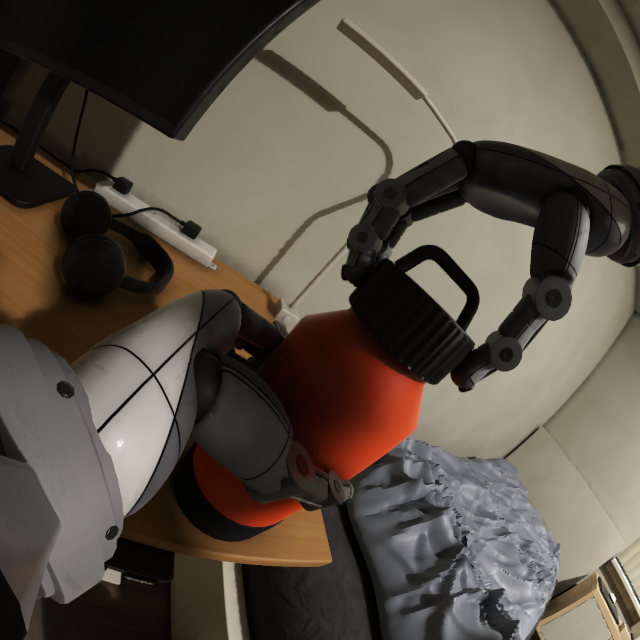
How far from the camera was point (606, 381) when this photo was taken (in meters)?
1.314

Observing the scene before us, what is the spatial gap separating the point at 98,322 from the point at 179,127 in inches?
9.55

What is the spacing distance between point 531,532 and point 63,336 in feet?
5.912

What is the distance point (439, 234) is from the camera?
0.710 meters

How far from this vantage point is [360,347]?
13.0 cm

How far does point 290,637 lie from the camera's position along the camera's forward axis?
10.45 inches

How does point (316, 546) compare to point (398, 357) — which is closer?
point (398, 357)

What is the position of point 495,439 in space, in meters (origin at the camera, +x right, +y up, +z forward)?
(1.102, -0.750, 1.460)

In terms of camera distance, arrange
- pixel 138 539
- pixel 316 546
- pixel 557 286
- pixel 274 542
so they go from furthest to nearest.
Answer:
1. pixel 316 546
2. pixel 274 542
3. pixel 138 539
4. pixel 557 286

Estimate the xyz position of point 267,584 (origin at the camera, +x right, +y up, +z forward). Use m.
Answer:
(-0.097, -0.488, 0.363)

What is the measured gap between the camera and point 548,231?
99 mm

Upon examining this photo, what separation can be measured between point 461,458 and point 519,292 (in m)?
0.824

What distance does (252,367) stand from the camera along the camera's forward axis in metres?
0.203

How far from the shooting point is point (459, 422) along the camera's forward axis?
1218mm

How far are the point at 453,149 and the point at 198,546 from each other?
30.6 centimetres

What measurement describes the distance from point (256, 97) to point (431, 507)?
96.5 cm

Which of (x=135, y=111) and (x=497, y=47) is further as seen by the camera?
(x=497, y=47)

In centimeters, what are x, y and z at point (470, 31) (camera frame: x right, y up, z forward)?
(40.3, 77.3, 40.7)

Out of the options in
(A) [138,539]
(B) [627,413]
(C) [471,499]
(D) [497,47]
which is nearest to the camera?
(A) [138,539]

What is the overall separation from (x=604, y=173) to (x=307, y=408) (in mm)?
223

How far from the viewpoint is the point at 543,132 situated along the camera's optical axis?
1.896ft

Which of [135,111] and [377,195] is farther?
[135,111]

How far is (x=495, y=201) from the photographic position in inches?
5.41
